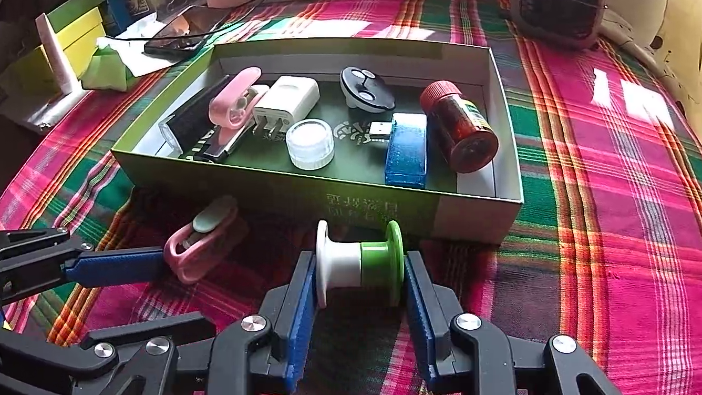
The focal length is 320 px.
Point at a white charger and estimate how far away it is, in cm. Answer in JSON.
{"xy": [286, 103], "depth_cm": 20.7}
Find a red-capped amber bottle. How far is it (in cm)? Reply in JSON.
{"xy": [458, 128], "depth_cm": 16.6}
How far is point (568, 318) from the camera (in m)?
0.120
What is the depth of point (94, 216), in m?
0.182
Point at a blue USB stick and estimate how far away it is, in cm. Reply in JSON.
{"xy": [406, 151], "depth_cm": 17.6}
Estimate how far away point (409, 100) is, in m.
0.233
